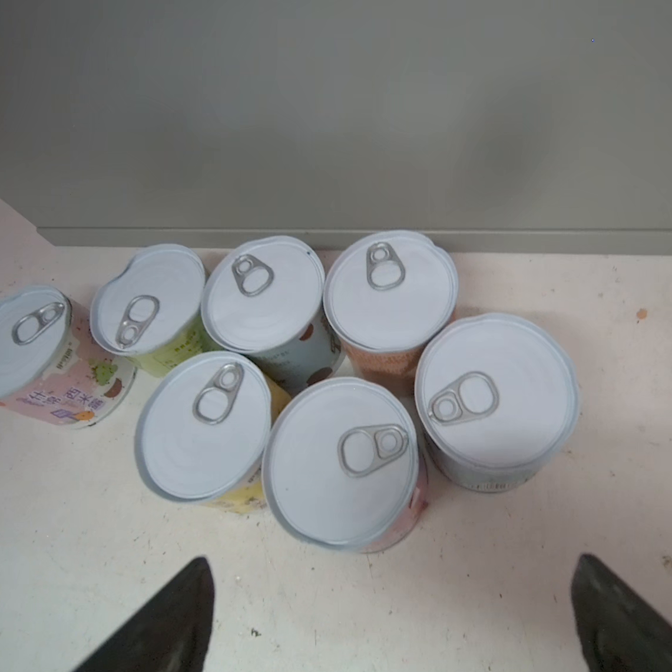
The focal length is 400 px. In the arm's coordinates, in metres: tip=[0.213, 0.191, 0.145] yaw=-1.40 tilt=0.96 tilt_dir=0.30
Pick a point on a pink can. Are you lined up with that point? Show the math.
Pink can: at (30, 361)
Spot straight below the gripper: (426, 574)
Error right in the image ~ -0.229 m
Error up in the image ~ 0.108 m
Image right, in the arm's axes = (cos(yaw), sin(yaw)) = (cos(-1.40), sin(-1.40)) = (0.170, -0.985)
Image up, in the arm's axes = (-sin(yaw), cos(yaw)) = (0.985, 0.170)
Move = error right * image right + error up * image up = -0.229 * (0.170, -0.985) + 0.108 * (0.985, 0.170) = (0.067, 0.244) m
Target = tip + move = (0.213, 0.191) + (0.067, 0.244) = (0.280, 0.435) m
Distance to move = sqrt(0.067**2 + 0.244**2) = 0.253 m
Lined up (within 0.02 m)? 0.253 >= 0.02, so no
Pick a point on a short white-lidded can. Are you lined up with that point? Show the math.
Short white-lidded can: at (497, 384)
Spot straight below the gripper: (426, 574)
Error right in the image ~ 0.043 m
Error up in the image ~ 0.076 m
Image right, in the arm's axes = (cos(yaw), sin(yaw)) = (cos(-1.40), sin(-1.40)) = (0.170, -0.985)
Image up, in the arm's axes = (-sin(yaw), cos(yaw)) = (0.985, 0.170)
Move = error right * image right + error up * image up = 0.043 * (0.170, -0.985) + 0.076 * (0.985, 0.170) = (0.082, -0.029) m
Target = tip + move = (0.213, 0.191) + (0.082, -0.029) = (0.295, 0.162) m
Distance to move = sqrt(0.082**2 + (-0.029)**2) = 0.087 m
Lined up (within 0.02 m)? 0.087 >= 0.02, so no
